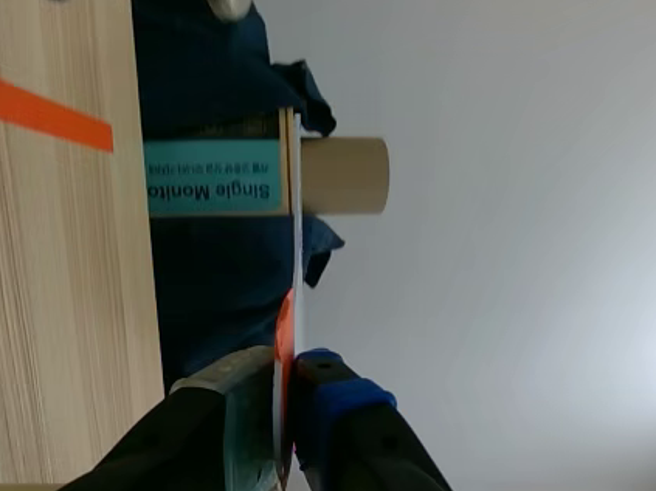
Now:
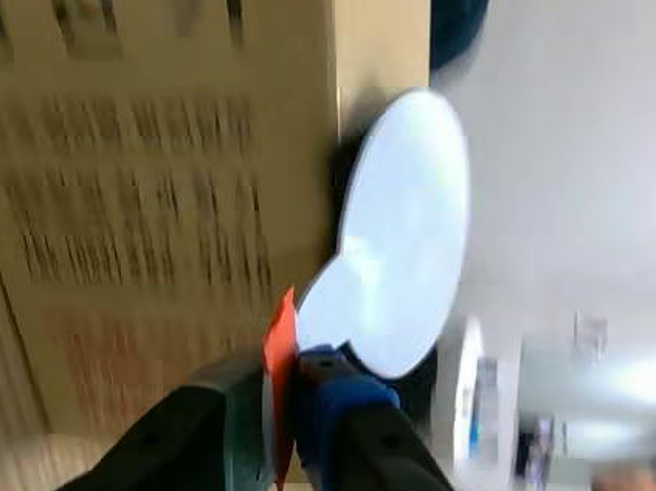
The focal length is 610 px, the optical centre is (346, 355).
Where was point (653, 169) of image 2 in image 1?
[452, 388]
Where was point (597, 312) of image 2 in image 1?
out of view
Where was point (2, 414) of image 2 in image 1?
out of view
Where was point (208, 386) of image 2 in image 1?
on the gripper
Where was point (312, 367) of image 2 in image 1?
on the gripper
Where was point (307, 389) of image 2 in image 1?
on the gripper
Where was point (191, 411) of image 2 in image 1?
on the gripper
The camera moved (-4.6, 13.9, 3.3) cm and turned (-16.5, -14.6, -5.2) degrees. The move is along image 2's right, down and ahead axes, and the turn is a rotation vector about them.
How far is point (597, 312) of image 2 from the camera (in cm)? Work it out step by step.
Same point in image 1: out of view, so can't triangulate
Depth ≈ 241.0 cm
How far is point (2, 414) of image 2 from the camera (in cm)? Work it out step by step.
Same point in image 1: out of view, so can't triangulate
Depth ≈ 18.2 cm
